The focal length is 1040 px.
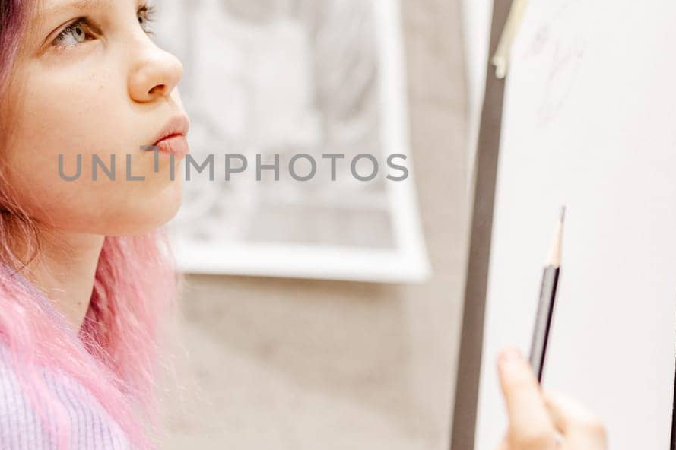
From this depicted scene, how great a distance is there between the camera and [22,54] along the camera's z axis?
1.82 feet

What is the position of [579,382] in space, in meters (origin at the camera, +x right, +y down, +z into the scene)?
(0.15, 0.10, 0.67)

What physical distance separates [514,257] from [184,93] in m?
0.83

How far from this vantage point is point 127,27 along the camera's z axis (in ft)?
1.89

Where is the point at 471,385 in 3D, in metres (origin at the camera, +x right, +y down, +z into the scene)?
(0.11, 0.13, 0.88)

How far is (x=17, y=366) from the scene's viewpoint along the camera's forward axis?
474 mm

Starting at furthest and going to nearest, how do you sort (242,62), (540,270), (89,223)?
(242,62) → (540,270) → (89,223)

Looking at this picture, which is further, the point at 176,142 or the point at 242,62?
the point at 242,62

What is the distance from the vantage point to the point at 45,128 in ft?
1.80

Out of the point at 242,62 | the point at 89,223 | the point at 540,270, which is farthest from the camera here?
the point at 242,62

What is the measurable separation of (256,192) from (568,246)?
92cm

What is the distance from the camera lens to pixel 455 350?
1.74m

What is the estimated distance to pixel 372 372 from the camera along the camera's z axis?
1.68 m

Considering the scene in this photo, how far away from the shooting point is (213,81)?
1548mm

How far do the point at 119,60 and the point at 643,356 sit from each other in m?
0.33

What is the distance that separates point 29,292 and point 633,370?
332mm

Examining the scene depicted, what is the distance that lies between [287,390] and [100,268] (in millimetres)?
914

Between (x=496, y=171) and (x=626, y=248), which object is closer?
(x=626, y=248)

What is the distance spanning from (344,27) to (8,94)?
1.16 m

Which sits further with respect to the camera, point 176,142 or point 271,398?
point 271,398

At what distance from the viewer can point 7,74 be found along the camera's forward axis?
1.80 ft

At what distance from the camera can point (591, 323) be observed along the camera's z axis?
0.65 meters

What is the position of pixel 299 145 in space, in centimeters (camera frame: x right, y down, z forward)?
(-6, -12, 162)
